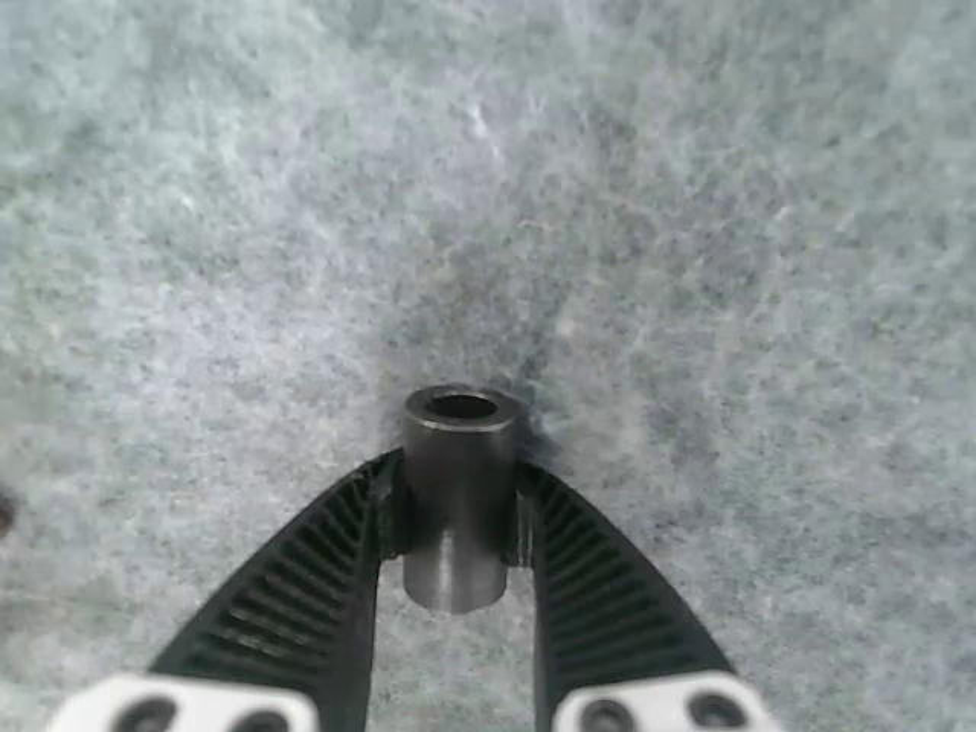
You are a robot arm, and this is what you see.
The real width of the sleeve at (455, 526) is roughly 1.8 cm.
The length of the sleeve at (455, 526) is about 3.8 cm.
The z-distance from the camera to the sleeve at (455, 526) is 11.1 cm.
